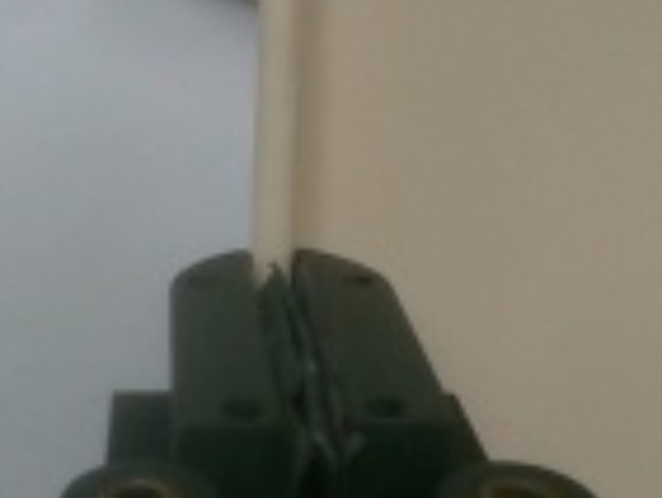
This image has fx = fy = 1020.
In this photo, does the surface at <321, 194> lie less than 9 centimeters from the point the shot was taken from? no
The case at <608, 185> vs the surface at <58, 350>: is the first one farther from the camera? no
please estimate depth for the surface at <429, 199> ~11.7 centimeters
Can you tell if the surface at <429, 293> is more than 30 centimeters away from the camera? no
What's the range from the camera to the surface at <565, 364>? ~11.2 centimeters
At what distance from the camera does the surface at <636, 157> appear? ~12.1 centimeters
